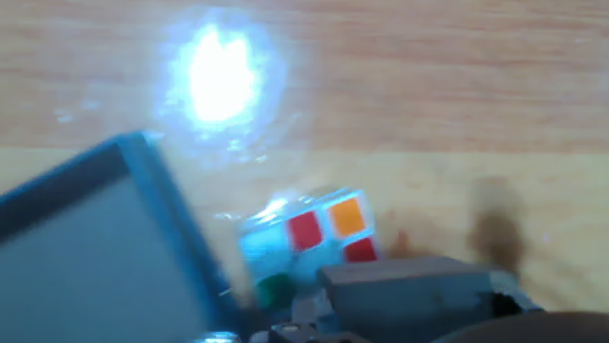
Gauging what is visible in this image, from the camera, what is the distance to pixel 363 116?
324 mm

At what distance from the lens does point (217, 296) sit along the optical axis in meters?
0.312

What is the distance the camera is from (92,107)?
30.9 cm

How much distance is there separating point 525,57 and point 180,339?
0.753ft

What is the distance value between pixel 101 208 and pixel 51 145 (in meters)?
0.040

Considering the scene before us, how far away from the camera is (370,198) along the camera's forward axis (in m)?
0.324

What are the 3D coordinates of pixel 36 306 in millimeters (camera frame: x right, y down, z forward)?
(-128, 65, 301)

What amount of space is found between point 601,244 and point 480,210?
0.068 meters

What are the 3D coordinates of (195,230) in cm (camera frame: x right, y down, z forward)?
(-5.5, 3.0, 31.4)

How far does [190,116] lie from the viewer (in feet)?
1.031

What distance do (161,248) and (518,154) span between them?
191 mm

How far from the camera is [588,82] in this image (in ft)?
1.106

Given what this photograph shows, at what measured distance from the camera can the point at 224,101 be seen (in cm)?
31.6

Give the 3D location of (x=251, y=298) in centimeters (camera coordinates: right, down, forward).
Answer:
(-2.7, 6.4, 31.6)

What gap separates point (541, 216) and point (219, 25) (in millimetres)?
195

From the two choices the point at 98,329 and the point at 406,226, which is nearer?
the point at 98,329

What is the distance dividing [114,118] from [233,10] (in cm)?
8.1

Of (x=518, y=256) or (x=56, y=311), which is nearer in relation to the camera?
(x=56, y=311)

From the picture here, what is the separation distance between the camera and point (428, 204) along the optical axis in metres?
0.327

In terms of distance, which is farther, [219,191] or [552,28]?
[552,28]

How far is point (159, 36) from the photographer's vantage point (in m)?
0.313
